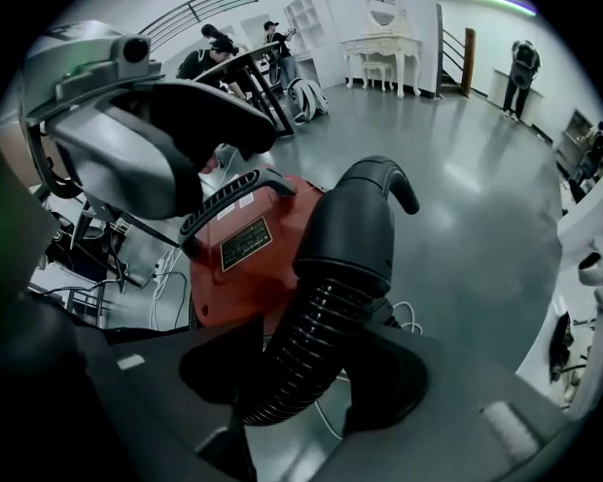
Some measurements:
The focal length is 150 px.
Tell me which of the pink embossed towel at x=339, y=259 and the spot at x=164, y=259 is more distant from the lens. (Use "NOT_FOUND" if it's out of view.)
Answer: NOT_FOUND
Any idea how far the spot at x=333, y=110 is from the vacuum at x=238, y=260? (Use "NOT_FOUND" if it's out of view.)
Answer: ~1815 mm
